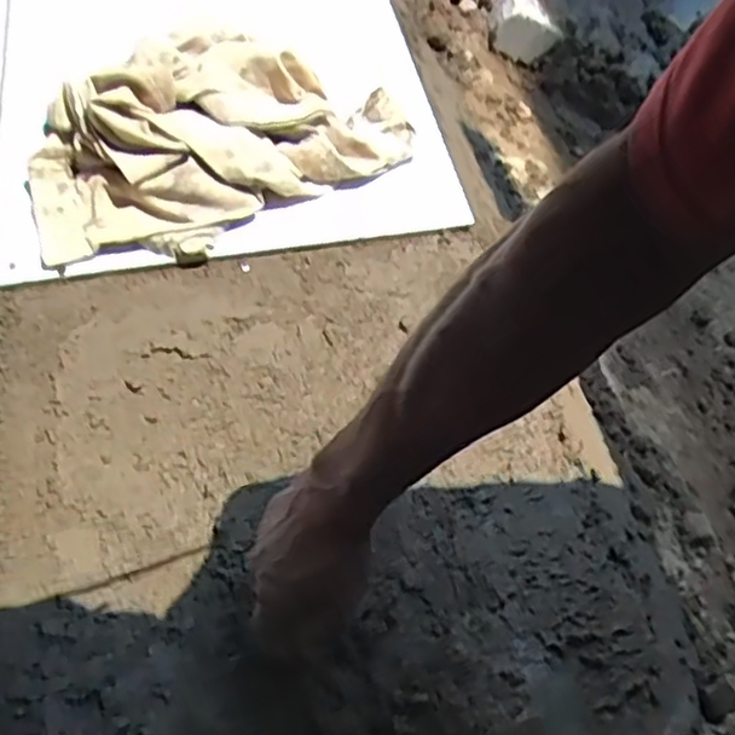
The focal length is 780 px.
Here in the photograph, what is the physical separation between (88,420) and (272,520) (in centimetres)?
28.3

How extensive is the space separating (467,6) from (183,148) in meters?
0.74

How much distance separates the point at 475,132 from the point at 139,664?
87.1 cm

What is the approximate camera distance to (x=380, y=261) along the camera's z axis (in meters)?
0.83

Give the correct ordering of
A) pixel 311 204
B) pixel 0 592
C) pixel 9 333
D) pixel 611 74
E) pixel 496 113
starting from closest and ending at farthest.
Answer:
pixel 0 592 < pixel 9 333 < pixel 311 204 < pixel 496 113 < pixel 611 74

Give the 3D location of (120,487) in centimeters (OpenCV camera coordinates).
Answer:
(-21.2, 10.3, 67.2)

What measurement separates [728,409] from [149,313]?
30.13 inches

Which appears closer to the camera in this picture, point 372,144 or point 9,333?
point 9,333

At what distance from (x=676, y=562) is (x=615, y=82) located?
0.87 meters

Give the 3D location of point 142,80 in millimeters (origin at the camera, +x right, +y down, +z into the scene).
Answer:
(-220, -280, 764)

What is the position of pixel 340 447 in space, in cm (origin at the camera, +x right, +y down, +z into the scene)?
(-1.6, 4.7, 46.1)

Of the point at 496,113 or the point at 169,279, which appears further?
the point at 496,113

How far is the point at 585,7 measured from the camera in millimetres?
1440

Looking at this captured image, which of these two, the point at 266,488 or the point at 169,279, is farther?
the point at 169,279

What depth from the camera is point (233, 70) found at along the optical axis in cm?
80.2

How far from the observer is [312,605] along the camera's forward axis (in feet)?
1.59

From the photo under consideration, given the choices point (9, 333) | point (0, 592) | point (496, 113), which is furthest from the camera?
point (496, 113)

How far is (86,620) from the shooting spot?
0.61 meters

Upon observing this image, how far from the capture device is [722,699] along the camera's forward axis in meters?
0.65

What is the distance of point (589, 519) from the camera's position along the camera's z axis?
26.82 inches

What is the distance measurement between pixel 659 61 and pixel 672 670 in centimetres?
107.1

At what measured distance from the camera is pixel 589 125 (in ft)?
4.38

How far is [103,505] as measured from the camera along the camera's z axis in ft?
2.17
